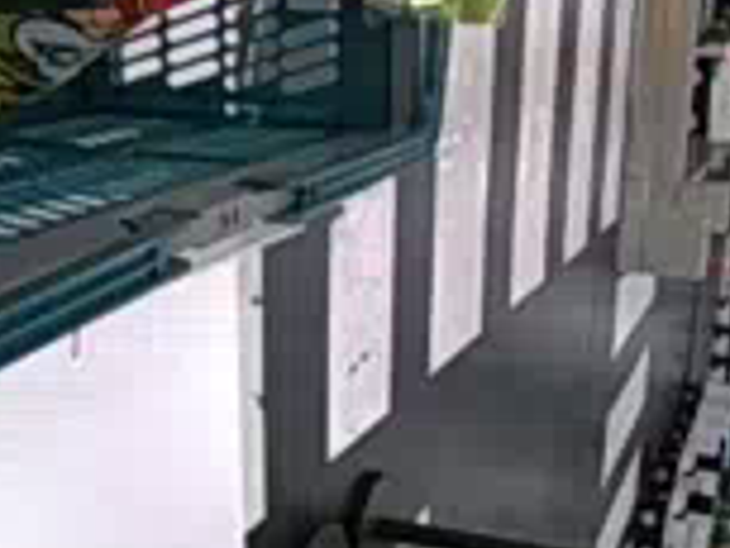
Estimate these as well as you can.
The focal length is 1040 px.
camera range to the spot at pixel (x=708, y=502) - 9.48 metres
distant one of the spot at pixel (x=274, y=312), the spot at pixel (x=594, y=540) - the spot at pixel (x=594, y=540)
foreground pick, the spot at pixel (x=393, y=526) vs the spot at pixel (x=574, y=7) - the spot at pixel (x=393, y=526)
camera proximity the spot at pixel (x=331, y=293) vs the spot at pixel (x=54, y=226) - the spot at pixel (x=54, y=226)
